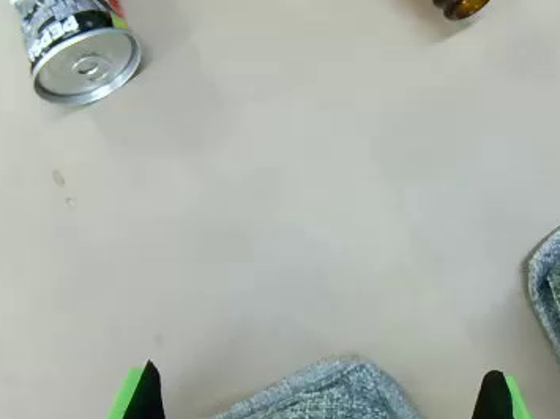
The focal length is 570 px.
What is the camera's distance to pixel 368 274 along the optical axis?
0.24 meters

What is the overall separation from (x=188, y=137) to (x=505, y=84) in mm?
146

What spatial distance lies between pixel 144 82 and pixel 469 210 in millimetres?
161

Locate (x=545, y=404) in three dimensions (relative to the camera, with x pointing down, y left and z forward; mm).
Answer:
(83, -115, 218)

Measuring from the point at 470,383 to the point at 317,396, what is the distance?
6.7cm

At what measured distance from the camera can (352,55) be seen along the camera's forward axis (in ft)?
0.83

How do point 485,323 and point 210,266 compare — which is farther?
point 210,266

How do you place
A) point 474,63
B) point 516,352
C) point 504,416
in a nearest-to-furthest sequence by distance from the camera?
point 504,416 → point 516,352 → point 474,63

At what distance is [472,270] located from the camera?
0.23 m

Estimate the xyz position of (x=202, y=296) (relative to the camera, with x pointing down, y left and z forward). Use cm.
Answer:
(3.8, 3.4, 24.7)

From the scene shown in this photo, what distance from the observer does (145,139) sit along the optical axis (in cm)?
26.1

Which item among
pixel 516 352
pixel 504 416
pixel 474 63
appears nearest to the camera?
pixel 504 416

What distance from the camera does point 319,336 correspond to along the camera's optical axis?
0.779 feet

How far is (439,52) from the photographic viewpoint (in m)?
0.25

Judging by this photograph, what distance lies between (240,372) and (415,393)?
0.08 meters

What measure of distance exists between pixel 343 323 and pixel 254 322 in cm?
3.8

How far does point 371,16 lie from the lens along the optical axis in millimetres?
254

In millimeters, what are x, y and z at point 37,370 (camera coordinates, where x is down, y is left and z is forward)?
(77, 119, 254)

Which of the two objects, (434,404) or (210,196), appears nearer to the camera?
(434,404)

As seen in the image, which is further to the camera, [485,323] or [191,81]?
[191,81]

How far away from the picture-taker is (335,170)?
0.25 meters

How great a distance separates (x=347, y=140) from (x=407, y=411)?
0.12 meters

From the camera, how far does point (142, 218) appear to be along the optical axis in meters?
0.26
